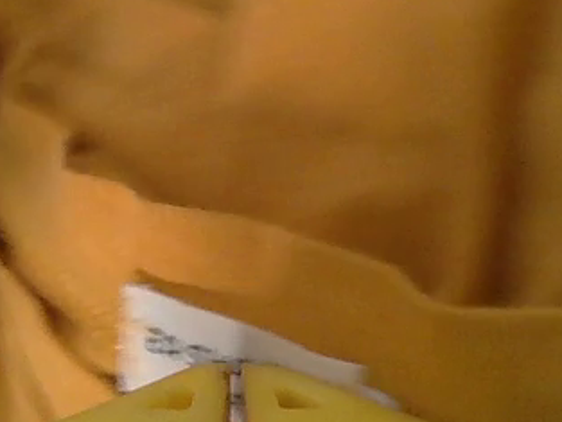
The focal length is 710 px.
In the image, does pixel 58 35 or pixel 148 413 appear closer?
pixel 148 413

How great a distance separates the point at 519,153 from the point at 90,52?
10.6 cm

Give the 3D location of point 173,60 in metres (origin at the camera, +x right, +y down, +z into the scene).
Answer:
(-0.024, -0.033, 0.152)

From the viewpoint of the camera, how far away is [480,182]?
10.7 centimetres

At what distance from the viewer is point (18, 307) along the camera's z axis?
0.171 metres

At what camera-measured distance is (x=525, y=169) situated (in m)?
0.106

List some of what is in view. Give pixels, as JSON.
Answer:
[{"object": "white label", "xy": [171, 345]}]

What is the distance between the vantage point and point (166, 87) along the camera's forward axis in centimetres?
15.2

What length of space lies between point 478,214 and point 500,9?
0.102 ft

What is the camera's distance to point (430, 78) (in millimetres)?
112

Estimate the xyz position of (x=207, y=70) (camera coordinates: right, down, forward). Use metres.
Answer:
(-0.015, -0.029, 0.145)

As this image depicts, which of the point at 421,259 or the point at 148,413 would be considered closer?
the point at 148,413

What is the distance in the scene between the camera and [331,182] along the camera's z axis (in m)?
0.122

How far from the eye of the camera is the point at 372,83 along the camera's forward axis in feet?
0.390

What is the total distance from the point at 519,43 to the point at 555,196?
0.92 inches

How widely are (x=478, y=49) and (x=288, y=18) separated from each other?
3.9 cm

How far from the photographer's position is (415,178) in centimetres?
11.3
